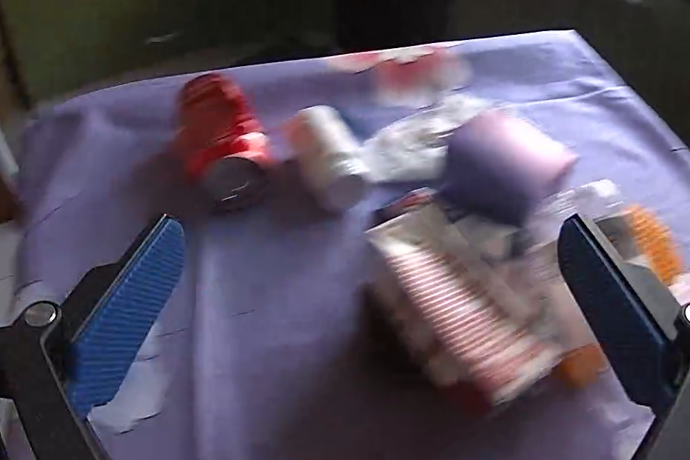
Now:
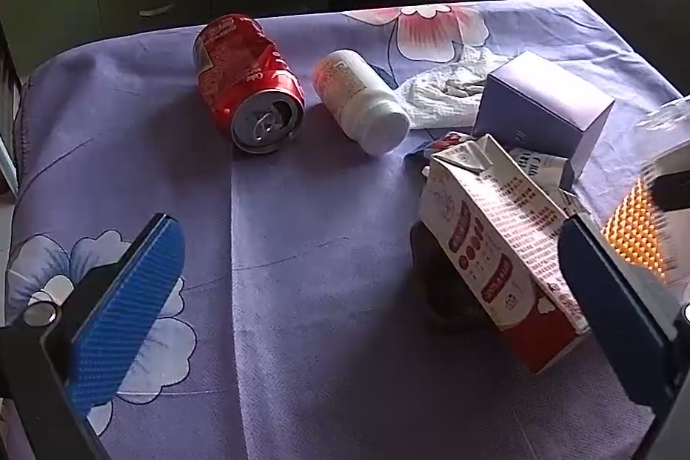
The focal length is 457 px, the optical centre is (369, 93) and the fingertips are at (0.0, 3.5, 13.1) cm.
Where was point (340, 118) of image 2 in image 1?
[308, 175]
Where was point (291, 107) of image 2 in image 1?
[259, 167]
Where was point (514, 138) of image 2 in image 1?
[471, 198]
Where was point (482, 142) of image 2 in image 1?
[422, 215]
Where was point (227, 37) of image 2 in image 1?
[204, 96]
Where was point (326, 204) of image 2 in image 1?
[291, 258]
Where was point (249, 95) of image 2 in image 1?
[218, 159]
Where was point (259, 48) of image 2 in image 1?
[232, 109]
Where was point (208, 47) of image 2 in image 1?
[187, 105]
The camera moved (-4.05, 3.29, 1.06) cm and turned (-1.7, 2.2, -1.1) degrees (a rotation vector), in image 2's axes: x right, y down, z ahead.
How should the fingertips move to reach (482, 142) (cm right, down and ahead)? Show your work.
In image 1: (422, 215)
Lens distortion: small
Corrected for the turn = (422, 215) rotated by (1.7, -2.2, 1.1) degrees = (402, 201)
Parallax in x = 402 - 482 = -80 px
Pixels from centre = 402 - 369 = 33 px
Depth = (focal length · move right - pixels from centre · move ahead) / parallax = (457 · (-4.05) - 33 · 1.06) / (-80) = (-1850.85 - 34.98) / (-80) = -1885.83 / (-80) = 23.6 cm
Right of the camera ≈ 6.0 cm
Down from the camera ≈ 2.6 cm
From the fingertips = (right, down, depth) - fingertips = (6.0, 2.6, 23.6) - (0.0, 3.5, 13.1) = (6.0, -0.9, 10.5) cm
Would closing now pinch that exact spot? no
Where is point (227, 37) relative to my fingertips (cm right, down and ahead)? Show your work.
In image 1: (204, 96)
Lens distortion: too large to triangulate
Depth by eye ≈ 34.4 cm
Right of the camera ≈ -11.1 cm
Down from the camera ≈ -4.4 cm
From the fingertips = (right, down, depth) - fingertips = (-11.1, -4.4, 34.4) - (0.0, 3.5, 13.1) = (-11.1, -7.9, 21.3) cm
Would closing now pinch that exact spot? no
